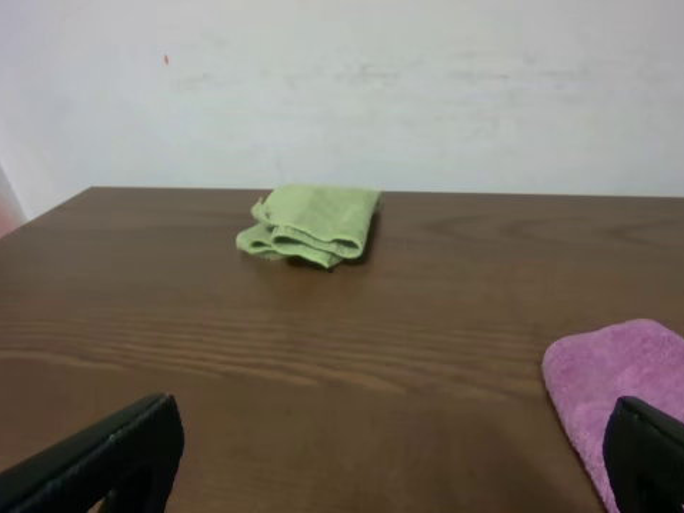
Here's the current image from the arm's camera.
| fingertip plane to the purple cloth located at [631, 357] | 19.8 cm |
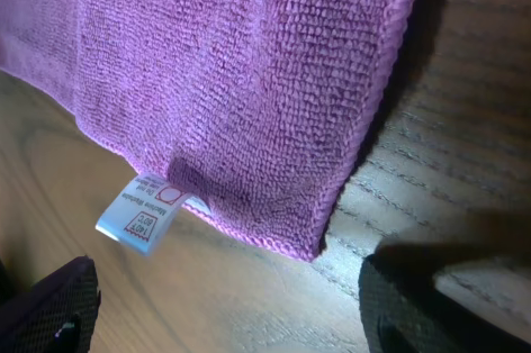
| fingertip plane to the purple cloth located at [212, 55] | 4.2 cm |
